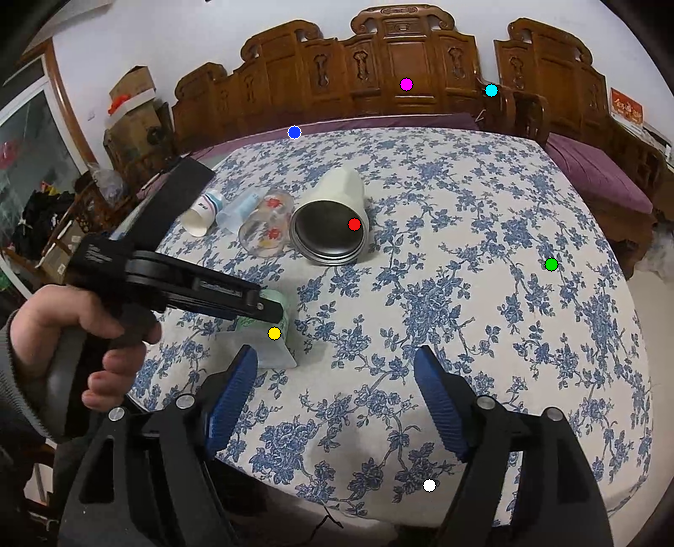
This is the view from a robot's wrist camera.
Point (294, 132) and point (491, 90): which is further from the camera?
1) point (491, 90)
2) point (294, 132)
2
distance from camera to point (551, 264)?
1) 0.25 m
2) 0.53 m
1
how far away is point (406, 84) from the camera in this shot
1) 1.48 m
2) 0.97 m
2
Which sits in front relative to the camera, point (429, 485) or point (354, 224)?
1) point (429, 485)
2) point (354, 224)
1
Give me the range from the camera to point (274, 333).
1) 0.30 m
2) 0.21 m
2
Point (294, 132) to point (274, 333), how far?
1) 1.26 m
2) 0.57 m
1
